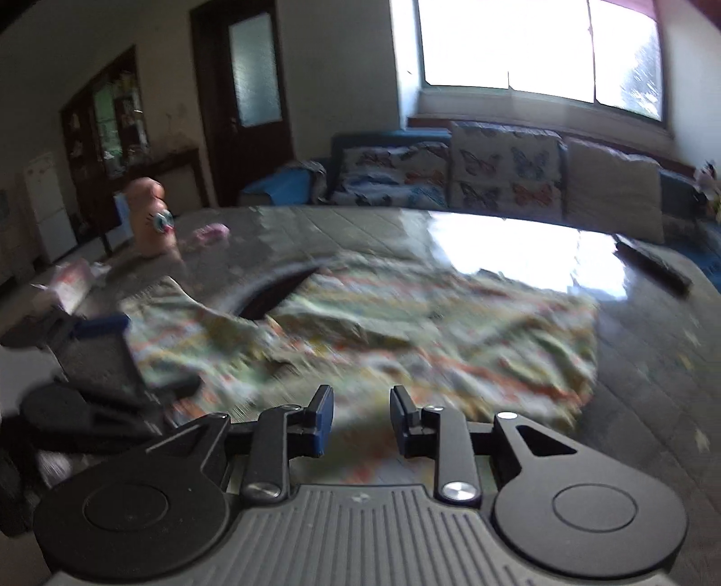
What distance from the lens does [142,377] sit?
0.28 m

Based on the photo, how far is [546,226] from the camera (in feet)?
1.73

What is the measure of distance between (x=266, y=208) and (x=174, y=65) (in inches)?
101.60

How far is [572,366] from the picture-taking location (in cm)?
23.9

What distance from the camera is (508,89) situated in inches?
76.33

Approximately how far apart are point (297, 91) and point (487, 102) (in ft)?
4.45

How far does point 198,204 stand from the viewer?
2.63 meters

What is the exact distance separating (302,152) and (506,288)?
210.4 centimetres

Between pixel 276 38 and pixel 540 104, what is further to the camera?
pixel 540 104

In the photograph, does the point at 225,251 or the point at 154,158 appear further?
the point at 154,158

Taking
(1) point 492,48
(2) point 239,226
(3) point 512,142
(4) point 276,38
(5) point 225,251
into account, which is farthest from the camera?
(1) point 492,48

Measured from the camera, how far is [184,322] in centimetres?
35.9

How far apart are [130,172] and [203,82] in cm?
98.4

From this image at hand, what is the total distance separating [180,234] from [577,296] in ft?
2.42

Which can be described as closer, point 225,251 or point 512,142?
point 225,251

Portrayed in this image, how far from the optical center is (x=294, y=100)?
1.90 m

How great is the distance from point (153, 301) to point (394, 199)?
1379mm

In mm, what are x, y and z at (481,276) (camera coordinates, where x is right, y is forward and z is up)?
(144, 380, 42)

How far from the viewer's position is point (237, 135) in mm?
2426

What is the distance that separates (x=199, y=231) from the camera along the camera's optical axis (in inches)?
23.09

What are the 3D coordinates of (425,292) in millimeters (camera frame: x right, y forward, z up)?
(73, 372, 22)

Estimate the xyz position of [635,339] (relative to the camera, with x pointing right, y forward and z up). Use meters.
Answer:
(0.294, 0.268, -0.029)

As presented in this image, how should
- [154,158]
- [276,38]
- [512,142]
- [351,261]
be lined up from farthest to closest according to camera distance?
[154,158]
[276,38]
[512,142]
[351,261]
